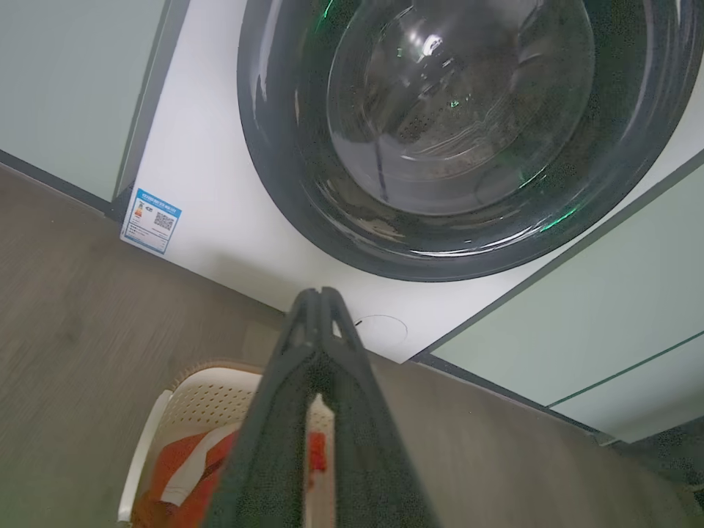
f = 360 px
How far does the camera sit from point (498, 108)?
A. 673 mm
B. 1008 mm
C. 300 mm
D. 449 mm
D
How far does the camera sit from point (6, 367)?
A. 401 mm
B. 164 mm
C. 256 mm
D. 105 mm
A
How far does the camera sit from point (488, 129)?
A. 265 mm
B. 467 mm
B
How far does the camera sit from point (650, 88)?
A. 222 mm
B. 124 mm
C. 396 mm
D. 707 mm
C
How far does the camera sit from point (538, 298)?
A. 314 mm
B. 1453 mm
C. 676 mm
C
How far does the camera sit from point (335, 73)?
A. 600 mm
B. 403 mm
B
